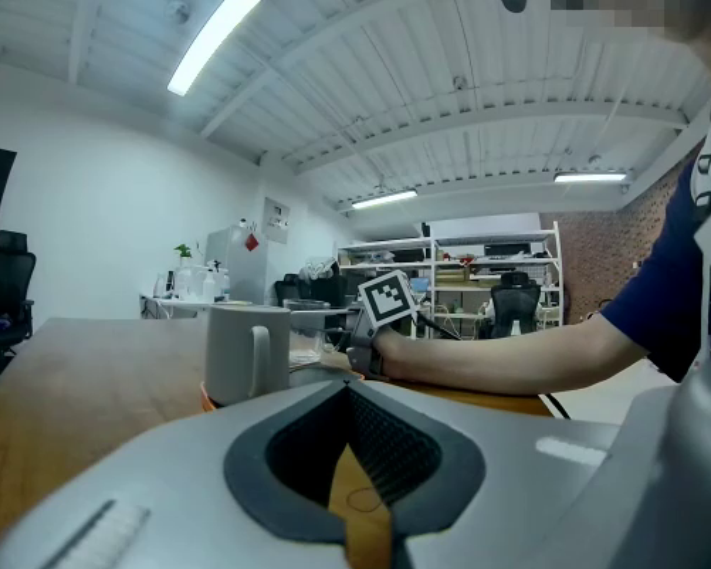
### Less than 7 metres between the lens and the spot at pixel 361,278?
yes

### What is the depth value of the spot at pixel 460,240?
3.52 metres

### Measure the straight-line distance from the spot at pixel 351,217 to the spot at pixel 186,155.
3.50 metres

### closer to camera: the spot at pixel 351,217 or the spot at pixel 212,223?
the spot at pixel 212,223

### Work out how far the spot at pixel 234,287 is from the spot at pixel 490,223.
4.80 metres

